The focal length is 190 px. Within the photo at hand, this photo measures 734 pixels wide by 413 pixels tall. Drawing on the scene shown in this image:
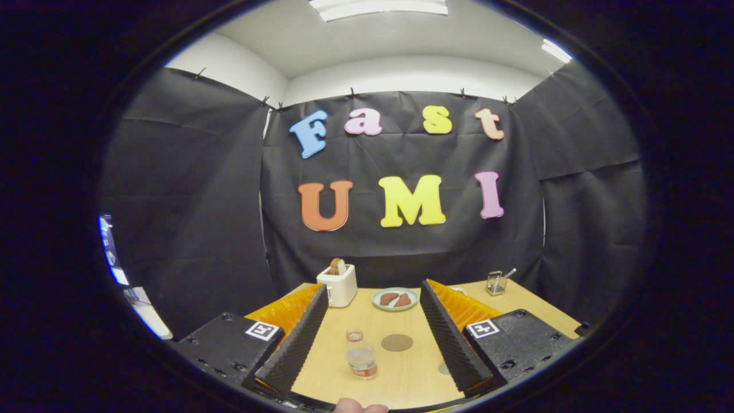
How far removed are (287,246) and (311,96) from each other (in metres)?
1.365

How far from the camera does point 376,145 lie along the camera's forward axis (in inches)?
40.62

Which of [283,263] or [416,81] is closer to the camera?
[283,263]

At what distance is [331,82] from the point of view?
4.025 ft

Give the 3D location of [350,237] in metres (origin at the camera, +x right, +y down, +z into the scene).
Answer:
(-0.113, 0.138, 0.967)

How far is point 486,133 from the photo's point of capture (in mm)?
958

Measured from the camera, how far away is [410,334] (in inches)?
18.82

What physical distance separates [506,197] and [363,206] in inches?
33.83

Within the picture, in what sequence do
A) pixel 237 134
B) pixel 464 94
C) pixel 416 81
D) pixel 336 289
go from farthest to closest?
pixel 416 81 → pixel 464 94 → pixel 237 134 → pixel 336 289

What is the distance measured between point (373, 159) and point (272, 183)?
0.622 m

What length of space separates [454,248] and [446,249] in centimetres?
4.3

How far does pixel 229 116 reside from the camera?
2.478 ft

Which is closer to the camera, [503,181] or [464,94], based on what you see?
[503,181]

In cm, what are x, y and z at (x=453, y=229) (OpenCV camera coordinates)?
(43.0, 9.5, 93.1)

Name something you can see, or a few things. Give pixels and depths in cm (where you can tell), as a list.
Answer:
- glass holder (496, 282)
- plate (395, 306): 65.5 cm
- white toaster (338, 285): 66.4 cm
- wooden table (401, 378)
- small clear cup (354, 335)
- small bottle (362, 362)

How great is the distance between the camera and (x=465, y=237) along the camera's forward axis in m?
0.917

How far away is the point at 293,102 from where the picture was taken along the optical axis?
1.220 metres

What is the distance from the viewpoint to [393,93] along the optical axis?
41.50 inches
